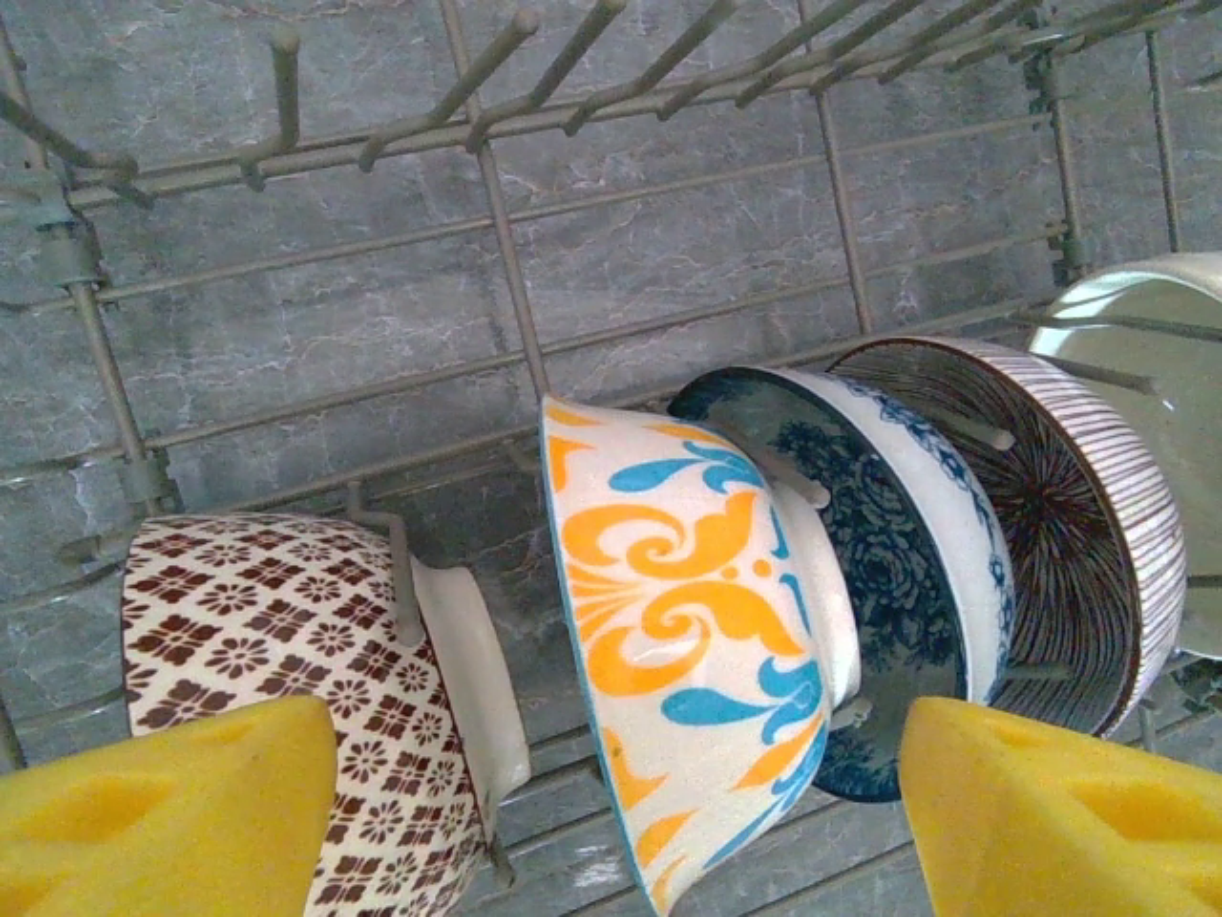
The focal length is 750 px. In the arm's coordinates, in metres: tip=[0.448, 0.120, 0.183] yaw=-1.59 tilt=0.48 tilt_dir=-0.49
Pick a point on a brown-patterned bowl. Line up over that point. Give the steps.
Brown-patterned bowl: pixel (287, 650)
Where the gripper would land: (577, 657)
Gap right in the picture ≈ -0.048 m
Gap up in the picture ≈ 0.000 m
Picture right, in the arm's axes = (cos(yaw), sin(yaw)) = (cos(-1.59), sin(-1.59)) = (-0.019, -1.000)
Picture up, in the arm's axes = (-sin(yaw), cos(yaw)) = (1.000, -0.019)
Move = gap right × picture right + gap up × picture up = -0.048 × (-0.019, -1.000) + 0.000 × (1.000, -0.019) = (0.001, 0.048) m
Goal = tip + move = (0.448, 0.120) + (0.001, 0.048) = (0.449, 0.168) m
Length of the move = √(0.001² + 0.048²) = 0.048 m
Lined up before moving (within 0.02 m)? 0.048 ≥ 0.02, so no
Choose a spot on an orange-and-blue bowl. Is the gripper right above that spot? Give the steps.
Orange-and-blue bowl: pixel (688, 669)
Where the gripper would land: (577, 657)
Gap right in the picture ≈ 0.020 m
Gap up in the picture ≈ -0.005 m
Picture right, in the arm's axes = (cos(yaw), sin(yaw)) = (cos(-1.59), sin(-1.59)) = (-0.019, -1.000)
Picture up, in the arm's axes = (-sin(yaw), cos(yaw)) = (1.000, -0.019)
Move = gap right × picture right + gap up × picture up = 0.020 × (-0.019, -1.000) + (-0.005) × (1.000, -0.019) = (-0.005, -0.020) m
Goal = tip + move = (0.448, 0.120) + (-0.005, -0.020) = (0.443, 0.100) m
Length of the move = √((-0.005)² + (-0.020)²) = 0.021 m
Lined up (within 0.02 m)? 0.021 ≥ 0.02, so no
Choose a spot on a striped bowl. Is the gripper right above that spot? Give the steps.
Striped bowl: pixel (1079, 514)
Where the gripper would land: (577, 657)
Gap right in the picture ≈ 0.109 m
Gap up in the picture ≈ 0.019 m
Picture right, in the arm's axes = (cos(yaw), sin(yaw)) = (cos(-1.59), sin(-1.59)) = (-0.019, -1.000)
Picture up, in the arm's axes = (-sin(yaw), cos(yaw)) = (1.000, -0.019)
Move = gap right × picture right + gap up × picture up = 0.109 × (-0.019, -1.000) + 0.019 × (1.000, -0.019) = (0.017, -0.109) m
Goal = tip + move = (0.448, 0.120) + (0.017, -0.109) = (0.465, 0.011) m
Length of the move = √(0.017² + (-0.109)²) = 0.110 m
Lined up (within 0.02 m)? 0.110 ≥ 0.02, so no
